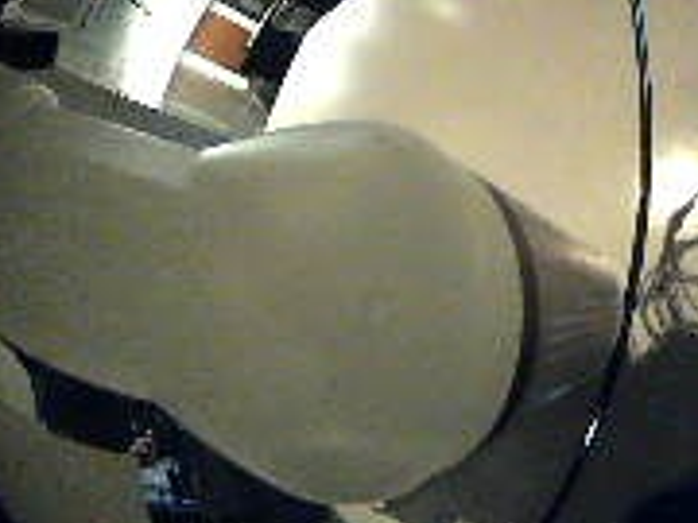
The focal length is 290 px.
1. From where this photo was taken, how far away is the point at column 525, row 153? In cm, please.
About 15.9 centimetres from the camera.
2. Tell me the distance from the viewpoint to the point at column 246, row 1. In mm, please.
The camera is 3388 millimetres from the point at column 246, row 1.
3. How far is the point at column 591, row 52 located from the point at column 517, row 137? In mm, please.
Approximately 83 millimetres.
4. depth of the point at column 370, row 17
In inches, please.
Looks like 16.8 inches.
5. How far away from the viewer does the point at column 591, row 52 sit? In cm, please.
The point at column 591, row 52 sits about 11.5 centimetres away.
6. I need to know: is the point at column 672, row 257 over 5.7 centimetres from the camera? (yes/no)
Yes.
